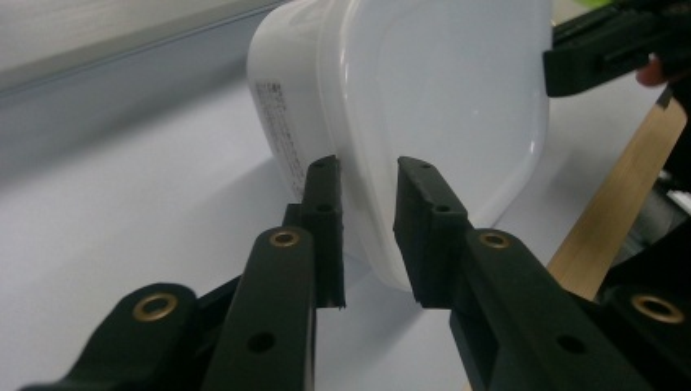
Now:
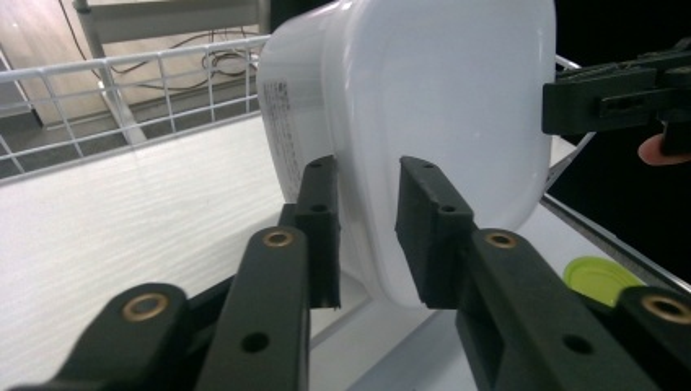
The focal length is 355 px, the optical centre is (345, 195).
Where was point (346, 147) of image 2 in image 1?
moved
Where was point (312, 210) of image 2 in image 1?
on the gripper
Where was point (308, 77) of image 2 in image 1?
moved
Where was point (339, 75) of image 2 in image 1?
moved
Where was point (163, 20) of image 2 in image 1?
out of view
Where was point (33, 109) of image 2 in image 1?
out of view
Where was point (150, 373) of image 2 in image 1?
on the gripper
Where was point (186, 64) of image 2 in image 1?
out of view
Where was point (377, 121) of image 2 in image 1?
moved
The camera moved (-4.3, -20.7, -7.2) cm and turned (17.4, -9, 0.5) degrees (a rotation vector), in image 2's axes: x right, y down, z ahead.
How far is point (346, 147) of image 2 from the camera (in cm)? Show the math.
In image 1: it moved, so can't triangulate
Depth: about 11.8 cm
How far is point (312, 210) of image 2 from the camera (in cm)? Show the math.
In image 1: it moves with the camera, so can't triangulate
Depth: about 8.1 cm
